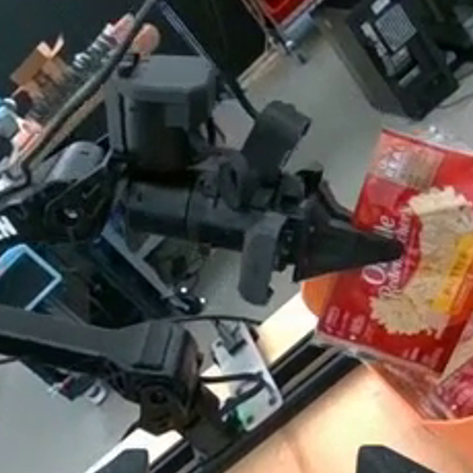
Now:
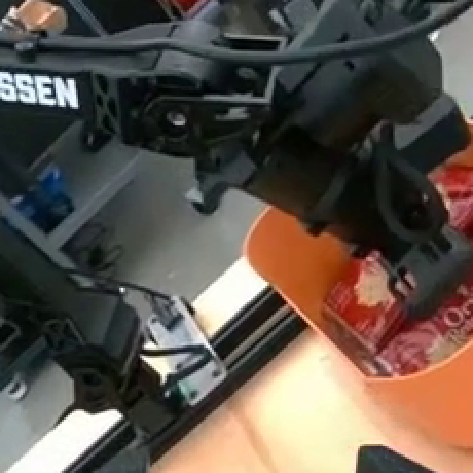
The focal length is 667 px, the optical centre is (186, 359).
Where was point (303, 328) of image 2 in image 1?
[358, 361]
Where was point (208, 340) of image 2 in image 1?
[268, 367]
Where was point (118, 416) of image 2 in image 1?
[178, 437]
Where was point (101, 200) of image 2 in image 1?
hidden
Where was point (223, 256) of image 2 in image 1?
hidden
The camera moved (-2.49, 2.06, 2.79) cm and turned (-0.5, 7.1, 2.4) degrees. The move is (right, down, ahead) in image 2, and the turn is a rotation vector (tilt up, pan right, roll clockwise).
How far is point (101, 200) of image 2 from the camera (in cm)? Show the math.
In image 1: hidden, so can't triangulate
Estimated depth ≈ 277.6 cm
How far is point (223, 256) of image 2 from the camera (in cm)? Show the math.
In image 1: hidden, so can't triangulate
Estimated depth ≈ 242.8 cm
